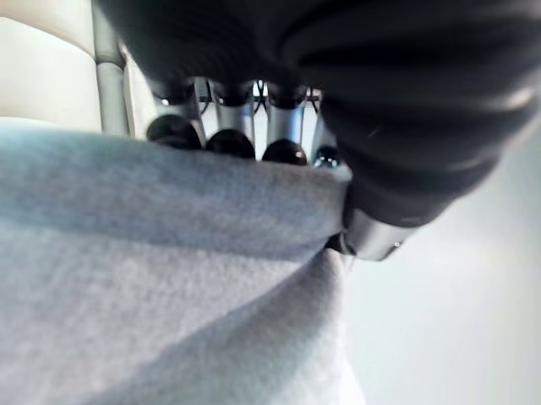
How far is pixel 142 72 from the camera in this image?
7.6 centimetres

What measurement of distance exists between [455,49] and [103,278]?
106mm

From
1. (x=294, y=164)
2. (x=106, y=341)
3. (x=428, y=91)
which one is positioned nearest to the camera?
(x=428, y=91)

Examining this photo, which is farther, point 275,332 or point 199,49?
point 275,332

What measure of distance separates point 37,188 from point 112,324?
0.163ft

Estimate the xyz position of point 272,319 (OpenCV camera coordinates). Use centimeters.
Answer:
(-0.2, 4.1, 9.5)

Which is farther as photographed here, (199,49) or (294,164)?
(294,164)

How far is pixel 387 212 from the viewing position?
0.252 feet

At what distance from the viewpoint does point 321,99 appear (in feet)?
0.21

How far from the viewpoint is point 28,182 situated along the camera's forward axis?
81 mm

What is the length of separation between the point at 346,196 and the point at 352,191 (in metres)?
0.01

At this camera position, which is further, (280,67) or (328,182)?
(328,182)

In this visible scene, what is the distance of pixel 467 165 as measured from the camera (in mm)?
56

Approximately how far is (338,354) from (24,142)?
0.429 ft

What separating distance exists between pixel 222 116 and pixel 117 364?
97 mm

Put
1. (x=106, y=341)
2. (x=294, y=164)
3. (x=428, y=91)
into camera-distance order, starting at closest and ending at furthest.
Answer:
(x=428, y=91), (x=106, y=341), (x=294, y=164)

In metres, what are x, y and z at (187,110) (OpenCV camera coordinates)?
(-0.036, -0.040, 0.103)

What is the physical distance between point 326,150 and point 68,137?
3.79 inches

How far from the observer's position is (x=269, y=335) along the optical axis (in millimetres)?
92

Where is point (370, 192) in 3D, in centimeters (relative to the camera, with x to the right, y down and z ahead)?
(2.8, -0.5, 7.5)

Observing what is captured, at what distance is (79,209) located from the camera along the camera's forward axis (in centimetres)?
8.5

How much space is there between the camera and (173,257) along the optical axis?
0.305 ft

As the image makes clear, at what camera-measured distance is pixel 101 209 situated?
8.6cm
